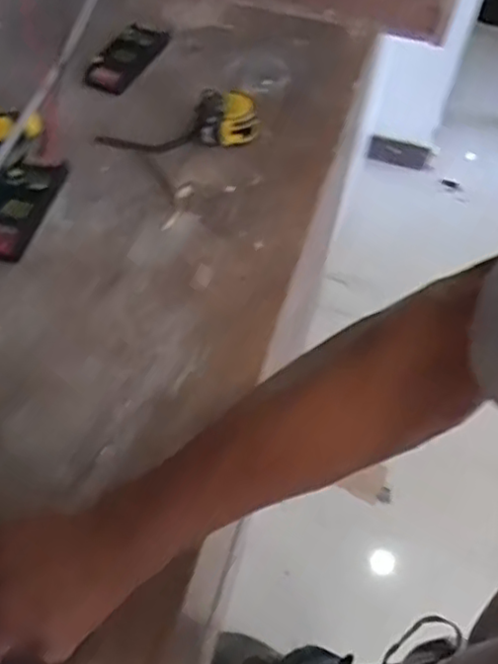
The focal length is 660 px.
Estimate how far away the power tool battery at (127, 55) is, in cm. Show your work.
Edges: (154, 29), (96, 89)
Real size ≈ 10.9 cm
Size in the image = √((154 - 96)² + (89 - 29)²) = 83 px
Depth = focal length × real size / size in the image = 660 × 10.9 / 83 = 86.7 cm
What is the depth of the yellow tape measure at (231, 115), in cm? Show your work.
Edges: (195, 120), (258, 119)
Real size ≈ 7.5 cm
Size in the image = √((258 - 195)² + (120 - 119)²) = 63 px
Depth = focal length × real size / size in the image = 660 × 7.5 / 63 = 78.6 cm
